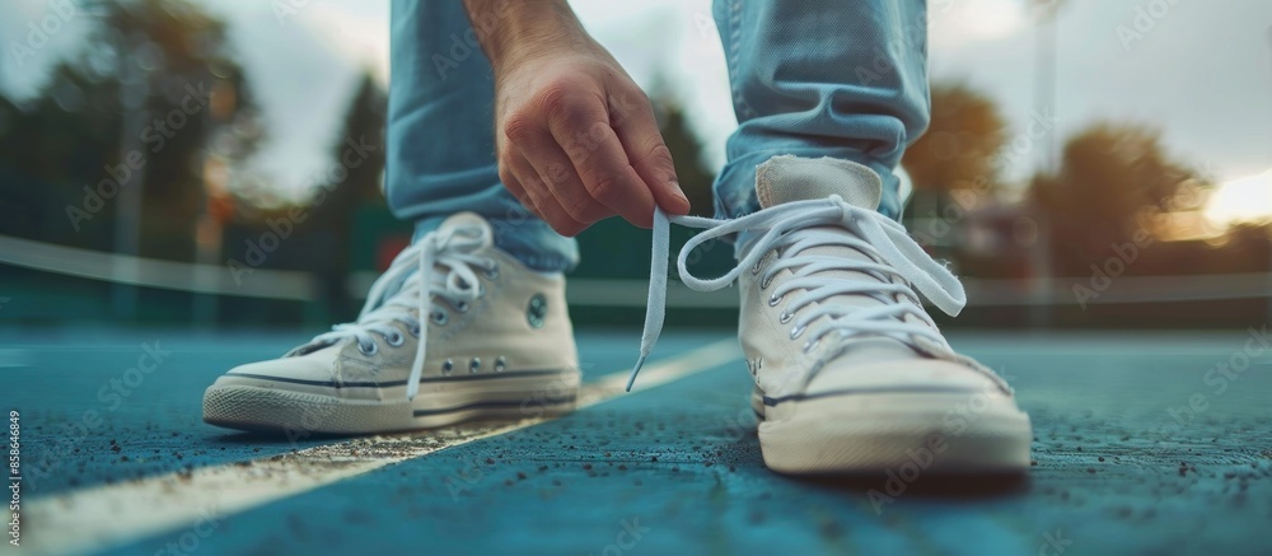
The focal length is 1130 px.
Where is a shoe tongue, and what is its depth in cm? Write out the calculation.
Location: (855, 194)
Opposite edges: (801, 158), (885, 356)
Size in the image = √((885 − 801)² + (356 − 158)²) = 215 px
True size ≈ 11.2 cm
Depth = focal length × true size ÷ size in the image = 1130 × 11.2 ÷ 215 = 58.9 cm
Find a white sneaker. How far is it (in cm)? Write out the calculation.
Location: (851, 332)
Opposite edges: (752, 214), (966, 470)
Size in the image = √((966 − 752)² + (470 − 214)²) = 334 px
True size ≈ 15.2 cm
Depth = focal length × true size ÷ size in the image = 1130 × 15.2 ÷ 334 = 51.4 cm
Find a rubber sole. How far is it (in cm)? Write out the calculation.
Location: (384, 412)
Opposite edges: (204, 415), (575, 397)
Size in the image = √((575 − 204)² + (415 − 397)²) = 371 px
True size ≈ 21.3 cm
Depth = focal length × true size ÷ size in the image = 1130 × 21.3 ÷ 371 = 64.9 cm
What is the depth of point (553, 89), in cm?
52.3
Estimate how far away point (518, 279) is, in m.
0.744
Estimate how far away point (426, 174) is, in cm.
77.5
